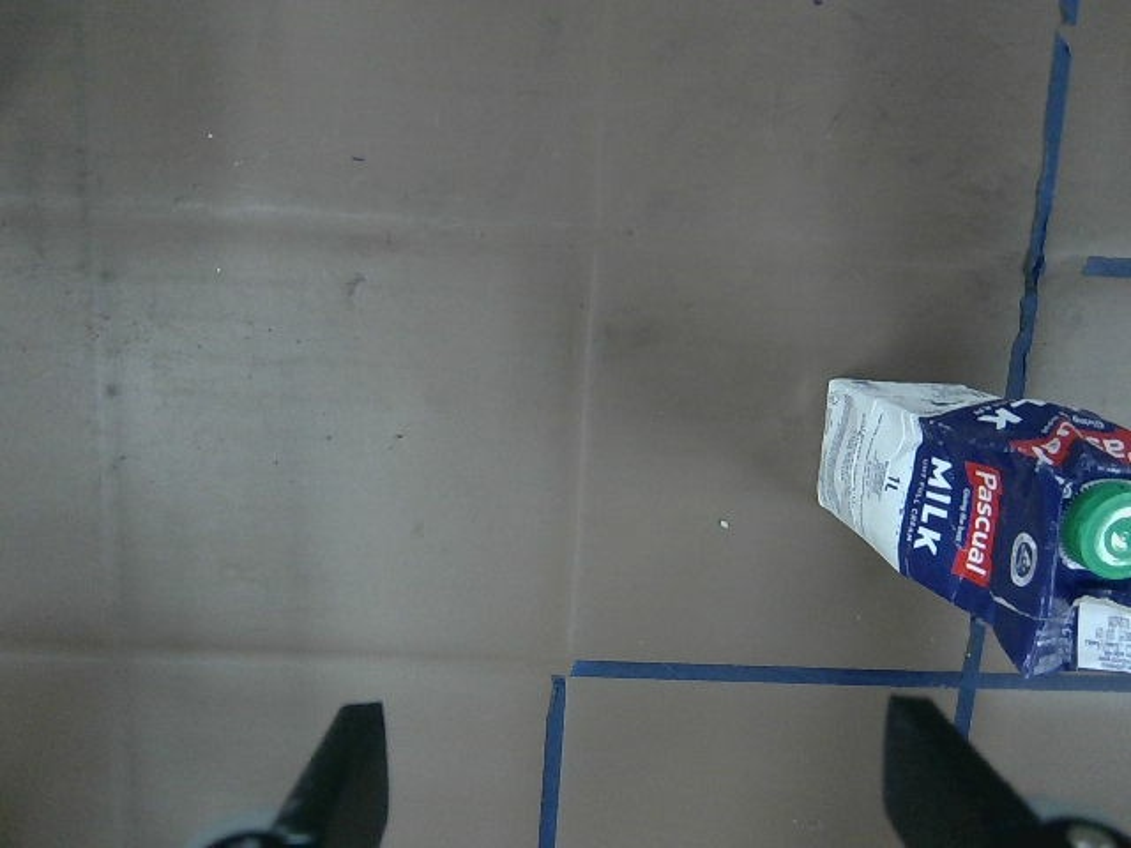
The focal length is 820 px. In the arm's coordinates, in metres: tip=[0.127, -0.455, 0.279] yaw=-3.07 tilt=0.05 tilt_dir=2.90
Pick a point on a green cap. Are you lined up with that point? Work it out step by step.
Green cap: at (1098, 520)
Spot straight below the gripper: (573, 472)
Gap right in the image ≈ 0.158 m
Gap up in the image ≈ 0.014 m (measured in the arm's xy plane; from this camera angle, the point appears below the landing spot)
Image right, in the arm's axes = (cos(yaw), sin(yaw)) = (cos(-3.07), sin(-3.07)) = (-0.997, -0.072)
Image up, in the arm's axes = (-sin(yaw), cos(yaw)) = (0.072, -0.997)
Move = gap right × image right + gap up × image up = 0.158 × (-0.997, -0.072) + 0.014 × (0.072, -0.997) = (-0.157, -0.025) m
Target = tip + move = (0.127, -0.455) + (-0.157, -0.025) = (-0.030, -0.480) m
Distance to move = √((-0.157)² + (-0.025)²) = 0.159 m
Lined up (within 0.02 m)? 0.159 ≥ 0.02, so no
